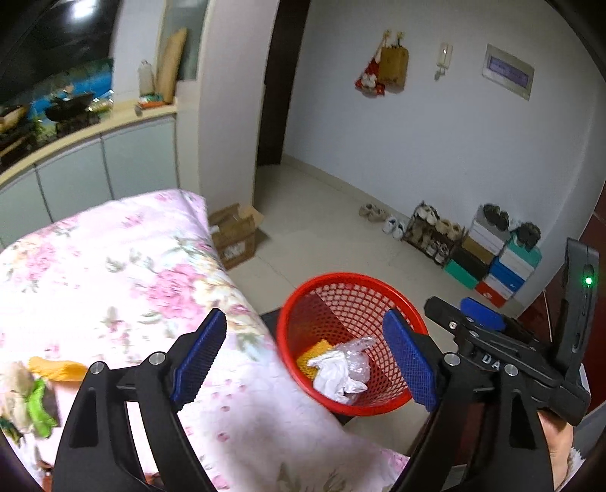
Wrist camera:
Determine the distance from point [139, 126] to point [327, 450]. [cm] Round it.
Approx. 122 centimetres
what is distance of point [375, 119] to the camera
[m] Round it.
Approx. 1.60 metres
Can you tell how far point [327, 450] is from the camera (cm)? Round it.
Approx. 15 centimetres
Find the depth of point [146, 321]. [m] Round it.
Approx. 0.21 metres
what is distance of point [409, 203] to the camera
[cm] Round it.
Approx. 174 centimetres
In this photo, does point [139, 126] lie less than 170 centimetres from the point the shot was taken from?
Yes
